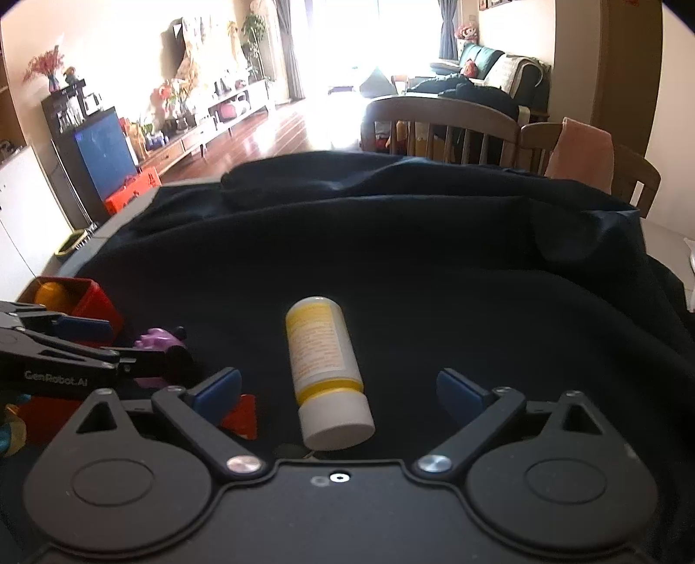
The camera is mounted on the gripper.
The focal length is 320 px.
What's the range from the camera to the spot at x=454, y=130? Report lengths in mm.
About 816 mm
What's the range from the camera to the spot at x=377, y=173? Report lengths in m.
About 0.349 m
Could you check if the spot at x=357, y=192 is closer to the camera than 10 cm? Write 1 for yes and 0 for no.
0
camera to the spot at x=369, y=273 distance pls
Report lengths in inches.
About 12.0 in
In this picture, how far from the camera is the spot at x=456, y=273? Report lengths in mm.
About 290 mm
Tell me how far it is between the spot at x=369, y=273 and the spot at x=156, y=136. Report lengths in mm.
About 2930 mm
